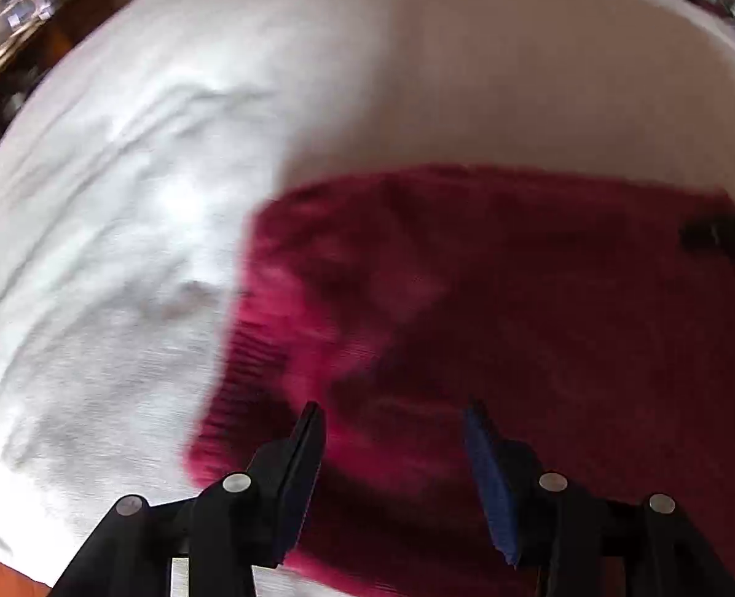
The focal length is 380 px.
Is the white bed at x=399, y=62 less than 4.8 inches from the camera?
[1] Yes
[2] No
[2] No
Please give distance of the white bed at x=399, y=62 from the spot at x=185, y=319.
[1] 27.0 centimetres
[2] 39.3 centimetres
[1] 27.0 centimetres
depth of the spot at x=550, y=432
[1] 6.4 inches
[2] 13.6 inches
[1] 6.4 inches
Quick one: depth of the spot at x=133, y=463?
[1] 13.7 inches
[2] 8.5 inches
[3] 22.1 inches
[2] 8.5 inches
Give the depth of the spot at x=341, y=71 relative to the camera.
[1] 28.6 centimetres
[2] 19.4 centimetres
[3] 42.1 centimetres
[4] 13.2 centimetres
[1] 28.6 centimetres
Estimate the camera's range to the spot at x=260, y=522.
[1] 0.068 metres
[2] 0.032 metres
[1] 0.068 metres
